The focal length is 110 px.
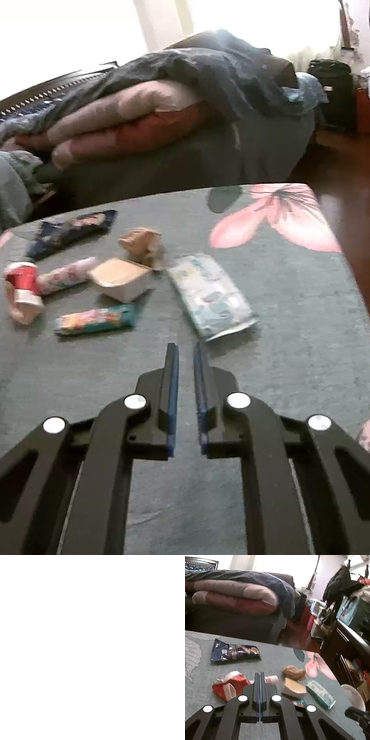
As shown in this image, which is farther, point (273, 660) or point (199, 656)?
point (273, 660)

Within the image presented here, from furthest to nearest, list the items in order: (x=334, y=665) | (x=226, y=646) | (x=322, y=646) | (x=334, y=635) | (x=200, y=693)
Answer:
(x=322, y=646) > (x=334, y=635) > (x=334, y=665) > (x=226, y=646) > (x=200, y=693)

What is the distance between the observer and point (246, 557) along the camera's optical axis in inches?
93.53

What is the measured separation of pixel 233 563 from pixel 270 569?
1178 mm

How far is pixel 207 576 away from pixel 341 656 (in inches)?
49.91

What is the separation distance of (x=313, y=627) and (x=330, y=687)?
6.855 feet

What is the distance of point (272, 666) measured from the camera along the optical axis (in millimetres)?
291

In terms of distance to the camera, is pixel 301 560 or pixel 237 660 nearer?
pixel 237 660

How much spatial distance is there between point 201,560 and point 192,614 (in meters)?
2.12

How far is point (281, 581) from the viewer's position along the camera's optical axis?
0.50m

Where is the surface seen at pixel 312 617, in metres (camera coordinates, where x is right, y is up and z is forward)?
(0.806, 0.654, 2.365)

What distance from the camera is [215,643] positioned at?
25.5cm

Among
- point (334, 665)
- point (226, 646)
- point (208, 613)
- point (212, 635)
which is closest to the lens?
point (226, 646)

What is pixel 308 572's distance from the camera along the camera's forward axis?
2423 millimetres

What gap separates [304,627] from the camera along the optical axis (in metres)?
2.66

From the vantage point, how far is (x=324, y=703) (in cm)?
22.7

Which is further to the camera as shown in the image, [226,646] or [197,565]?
[197,565]

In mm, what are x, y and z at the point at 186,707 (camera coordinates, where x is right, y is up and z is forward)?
(-145, -102, 117)

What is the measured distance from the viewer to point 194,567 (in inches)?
47.00

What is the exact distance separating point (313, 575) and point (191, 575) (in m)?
2.87

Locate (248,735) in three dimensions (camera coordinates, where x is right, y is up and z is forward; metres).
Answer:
(-0.039, -0.137, 0.131)

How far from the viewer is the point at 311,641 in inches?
81.42

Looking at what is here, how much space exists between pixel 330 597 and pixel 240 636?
1.49m
